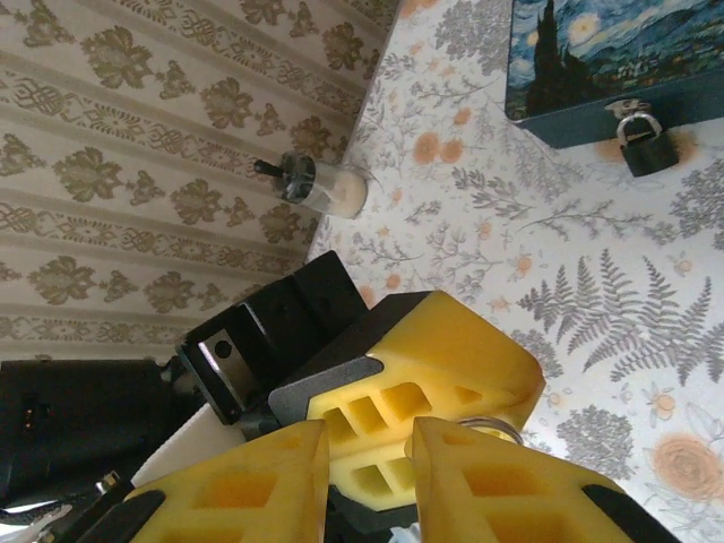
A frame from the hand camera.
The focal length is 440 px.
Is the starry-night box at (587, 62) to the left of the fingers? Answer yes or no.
No.
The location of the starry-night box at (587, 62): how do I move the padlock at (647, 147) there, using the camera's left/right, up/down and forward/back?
4.8cm to the left, 5.9cm up, 0.8cm back.
